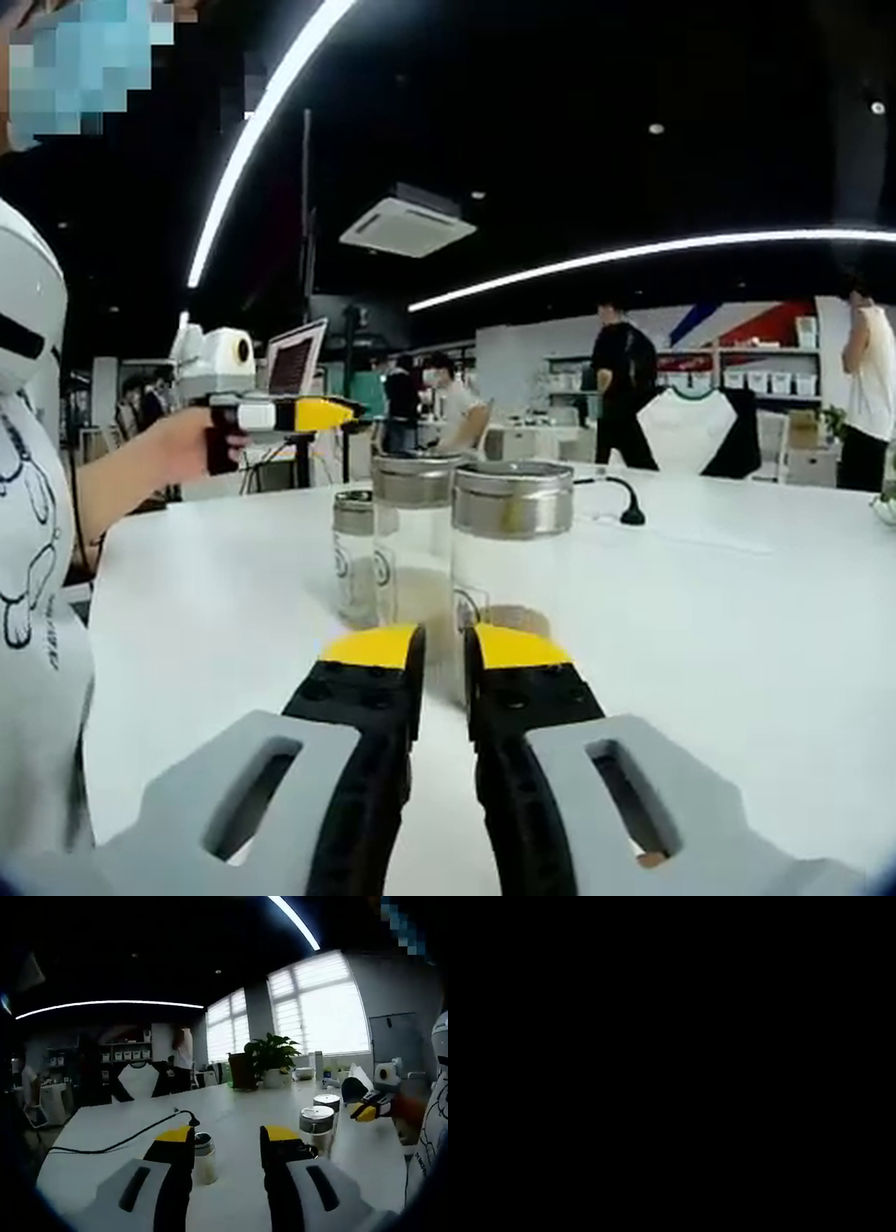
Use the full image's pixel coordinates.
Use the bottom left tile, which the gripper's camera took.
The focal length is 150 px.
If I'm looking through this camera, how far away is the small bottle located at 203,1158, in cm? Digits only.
19
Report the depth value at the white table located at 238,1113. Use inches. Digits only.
22
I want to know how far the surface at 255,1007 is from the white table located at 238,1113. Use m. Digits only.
2.86
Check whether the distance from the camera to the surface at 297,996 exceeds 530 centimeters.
No.
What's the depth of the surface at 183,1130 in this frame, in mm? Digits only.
103
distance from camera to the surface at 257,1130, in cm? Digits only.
40
